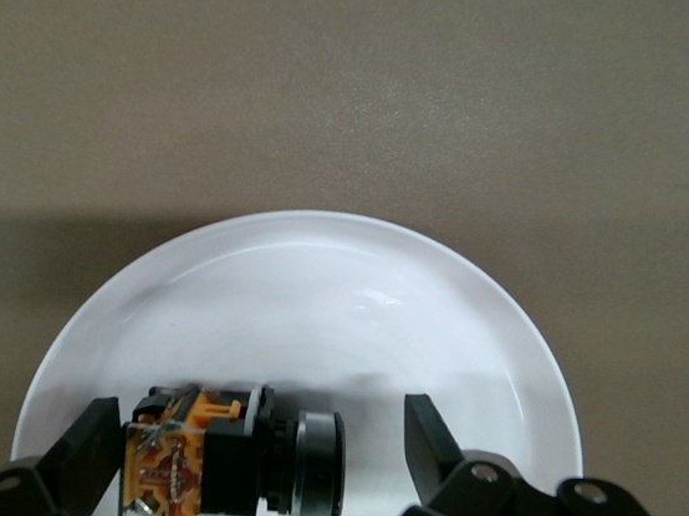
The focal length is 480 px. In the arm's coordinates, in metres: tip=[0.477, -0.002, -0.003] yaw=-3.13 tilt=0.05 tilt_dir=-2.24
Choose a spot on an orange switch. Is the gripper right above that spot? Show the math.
Orange switch: pixel (221, 410)
Where the gripper would land: (262, 404)
Error right in the image ≈ -0.012 m
Error up in the image ≈ 0.005 m
Image right, in the arm's axes = (cos(yaw), sin(yaw)) = (cos(-3.13), sin(-3.13)) = (-1.000, -0.012)
Image up, in the arm's axes = (-sin(yaw), cos(yaw)) = (0.012, -1.000)
Move = error right × image right + error up × image up = -0.012 × (-1.000, -0.012) + 0.005 × (0.012, -1.000) = (0.012, -0.005) m
Target = tip + move = (0.477, -0.002) + (0.012, -0.005) = (0.489, -0.007) m
Distance to move = √(0.012² + (-0.005)²) = 0.013 m
Lined up (within 0.02 m)? 0.013 < 0.02, so yes
